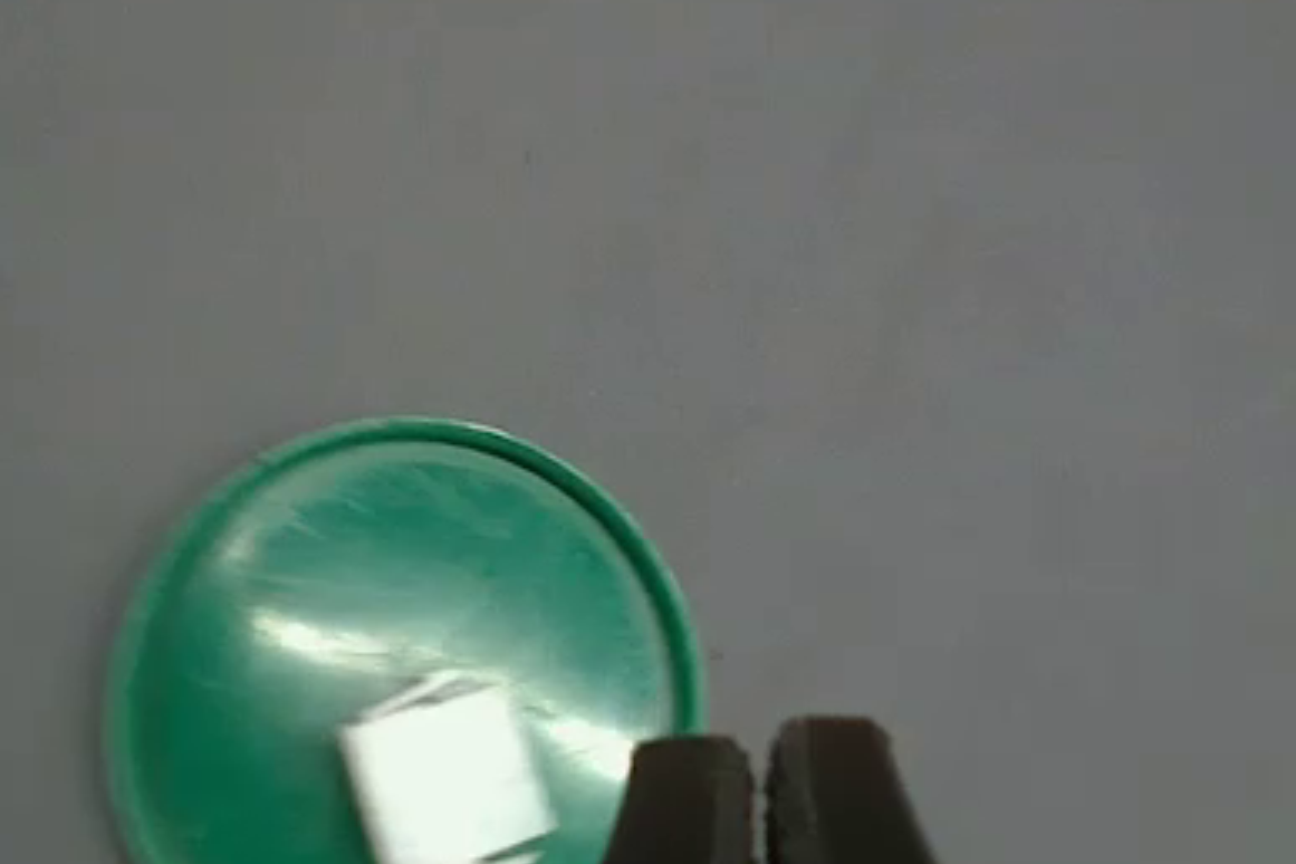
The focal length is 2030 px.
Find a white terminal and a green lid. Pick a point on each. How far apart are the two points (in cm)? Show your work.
White terminal: pixel (447, 781), depth ≈ 29.4 cm
Green lid: pixel (272, 812), depth ≈ 28.9 cm
Gap across the image ≈ 2.4 cm
Depth gap = 29.4 - 28.9 = 0.5 cm
Total distance = sqrt(gap across the image^2 + depth gap^2) = sqrt(2.4^2 + 0.5^2) = 2.5 cm
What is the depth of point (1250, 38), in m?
0.355
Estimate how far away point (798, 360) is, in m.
0.324
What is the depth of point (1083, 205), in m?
0.342
